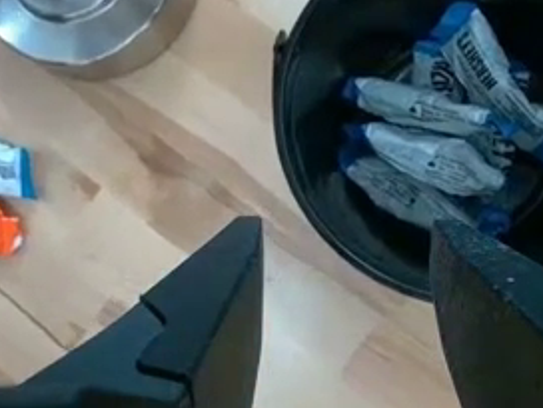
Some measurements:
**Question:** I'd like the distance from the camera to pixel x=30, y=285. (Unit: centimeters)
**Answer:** 39.4 cm

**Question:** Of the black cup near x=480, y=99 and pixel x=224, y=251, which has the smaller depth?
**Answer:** pixel x=224, y=251

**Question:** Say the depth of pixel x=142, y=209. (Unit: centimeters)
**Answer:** 38.0 cm

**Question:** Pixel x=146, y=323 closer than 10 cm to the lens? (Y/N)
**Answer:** Y

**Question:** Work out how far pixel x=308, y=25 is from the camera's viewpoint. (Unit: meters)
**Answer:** 0.245 m

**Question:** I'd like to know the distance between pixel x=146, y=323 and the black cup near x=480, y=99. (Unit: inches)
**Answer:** 10.5 in

